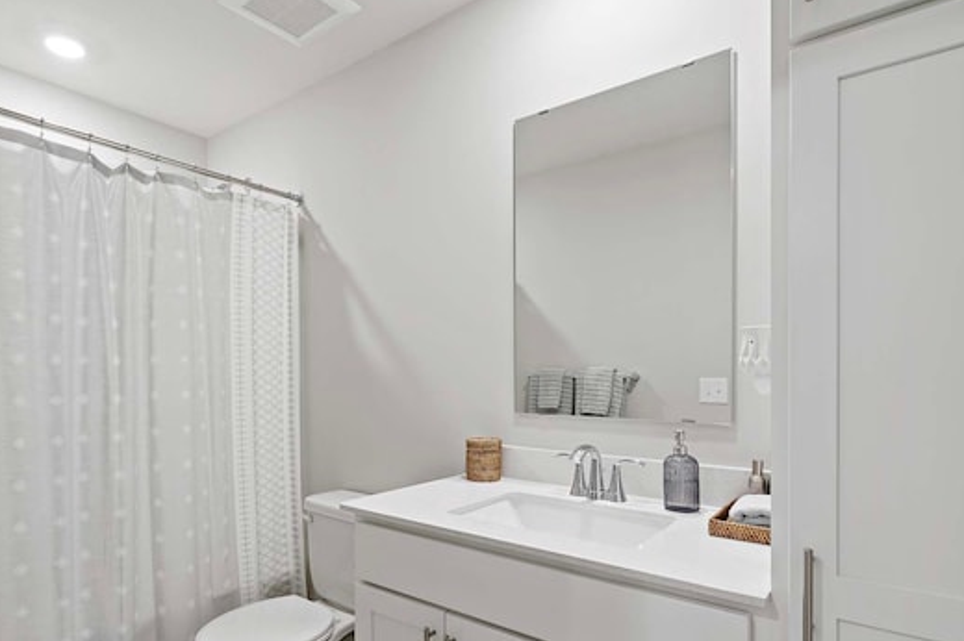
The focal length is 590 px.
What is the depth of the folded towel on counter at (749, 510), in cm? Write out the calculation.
Opposite edges: (728, 510), (771, 510)
True span ≈ 8.9 cm
Span in pixels = 771 − 728 = 43 px
Depth = focal length × true span / span in pixels = 590 × 8.9 / 43 = 122.1 cm
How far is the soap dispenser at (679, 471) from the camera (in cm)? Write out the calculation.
Opposite edges: (680, 428), (682, 512)
True span ≈ 20.5 cm
Span in pixels = √((682 − 680)² + (512 − 428)²) = 84 px
Depth = focal length × true span / span in pixels = 590 × 20.5 / 84 = 144.0 cm
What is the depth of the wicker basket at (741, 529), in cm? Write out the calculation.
Opposite edges: (708, 522), (771, 533)
True span ≈ 12.9 cm
Span in pixels = √((771 − 708)² + (533 − 522)²) = 64 px
Depth = focal length × true span / span in pixels = 590 × 12.9 / 64 = 118.9 cm
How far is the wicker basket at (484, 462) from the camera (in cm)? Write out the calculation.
Opposite edges: (483, 436), (483, 482)
True span ≈ 13.9 cm
Span in pixels = 482 − 436 = 46 px
Depth = focal length × true span / span in pixels = 590 × 13.9 / 46 = 178.3 cm
